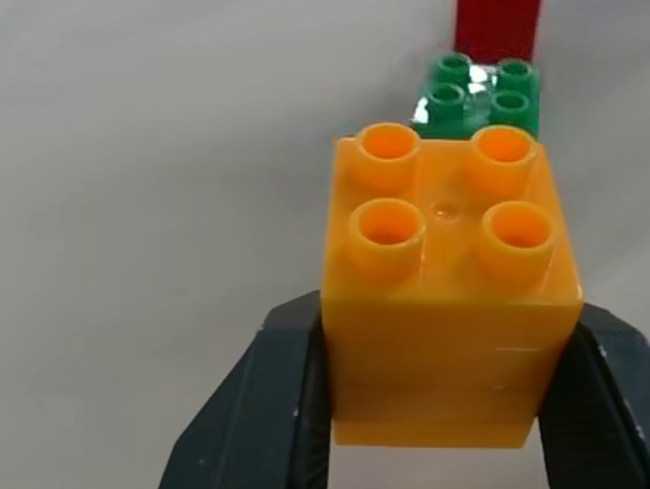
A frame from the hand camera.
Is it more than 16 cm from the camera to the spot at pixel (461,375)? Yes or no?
no
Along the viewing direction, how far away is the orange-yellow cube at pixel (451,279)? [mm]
roughly 76 mm
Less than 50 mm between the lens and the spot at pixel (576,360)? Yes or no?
no
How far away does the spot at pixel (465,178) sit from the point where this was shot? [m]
roughly 0.088 m
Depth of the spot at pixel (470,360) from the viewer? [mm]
roughly 80 mm
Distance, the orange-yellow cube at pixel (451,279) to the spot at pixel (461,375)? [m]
roughly 0.015 m
